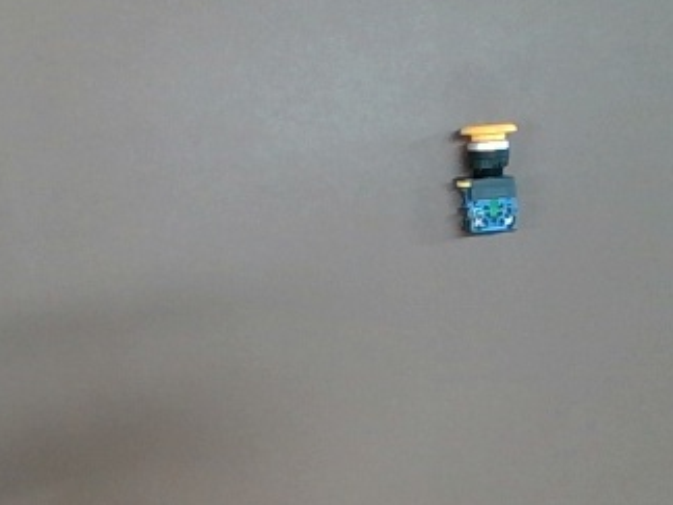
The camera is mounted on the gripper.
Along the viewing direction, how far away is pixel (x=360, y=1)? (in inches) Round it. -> I'd estimate 24 inches.
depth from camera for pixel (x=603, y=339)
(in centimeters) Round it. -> It's roughly 65 centimeters from the lens.
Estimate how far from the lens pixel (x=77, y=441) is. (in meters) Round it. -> Estimated at 0.60 meters.
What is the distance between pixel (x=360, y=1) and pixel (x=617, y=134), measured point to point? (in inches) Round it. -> The distance is about 8 inches.
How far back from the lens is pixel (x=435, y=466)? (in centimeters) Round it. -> That's 64 centimeters.
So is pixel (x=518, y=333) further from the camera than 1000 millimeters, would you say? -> No
